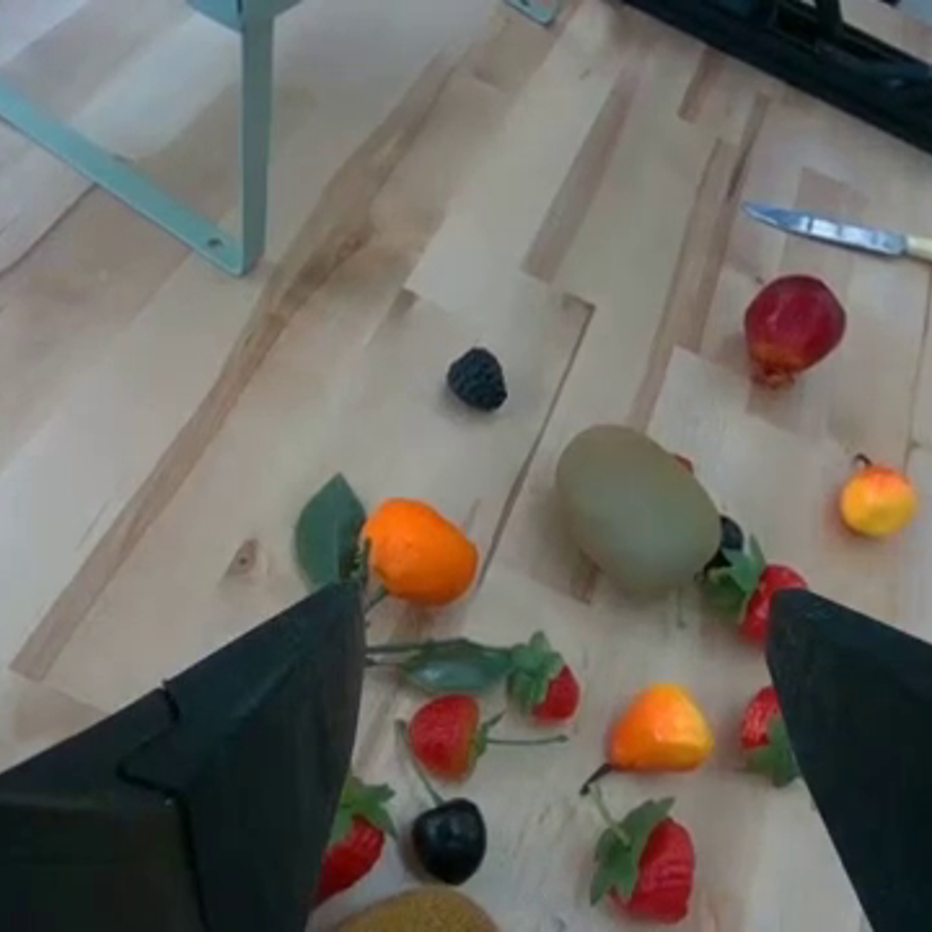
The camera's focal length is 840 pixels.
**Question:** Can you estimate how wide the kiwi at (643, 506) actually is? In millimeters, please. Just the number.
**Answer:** 71

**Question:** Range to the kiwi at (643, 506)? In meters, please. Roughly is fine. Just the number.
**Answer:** 0.31

